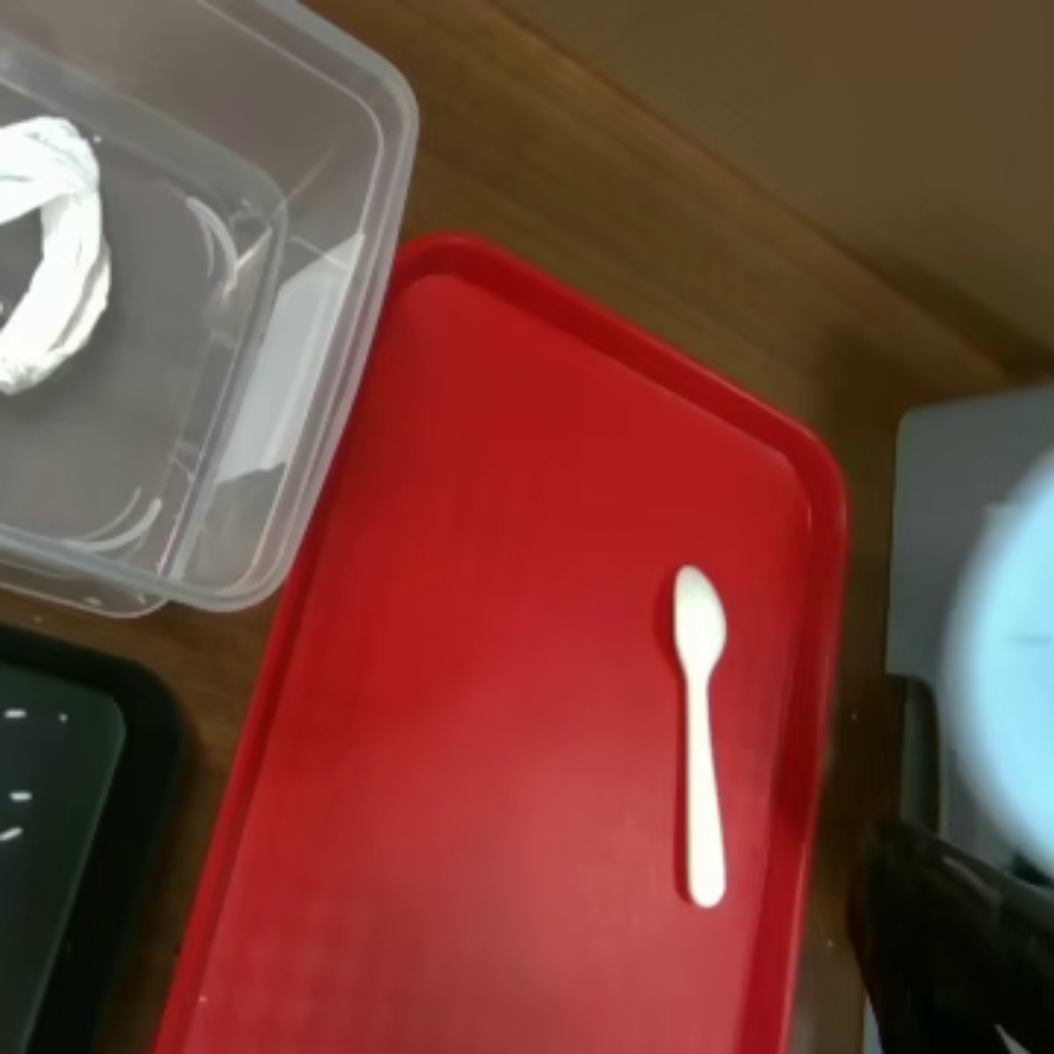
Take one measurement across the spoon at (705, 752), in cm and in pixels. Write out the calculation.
True size ≈ 15.8 cm
Endpoints: (697, 568), (712, 905)
Size in the image = √((712 − 697)² + (905 − 568)²) = 337 px
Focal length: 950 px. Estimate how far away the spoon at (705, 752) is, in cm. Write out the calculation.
Depth = focal length × true size ÷ size in the image = 950 × 15.8 ÷ 337 = 44.5 cm
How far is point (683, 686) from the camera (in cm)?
45.5
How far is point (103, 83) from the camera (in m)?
0.347
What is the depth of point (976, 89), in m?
0.445
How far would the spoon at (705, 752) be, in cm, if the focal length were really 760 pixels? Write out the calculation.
Depth = focal length × true size ÷ size in the image = 760 × 15.8 ÷ 337 = 35.6 cm
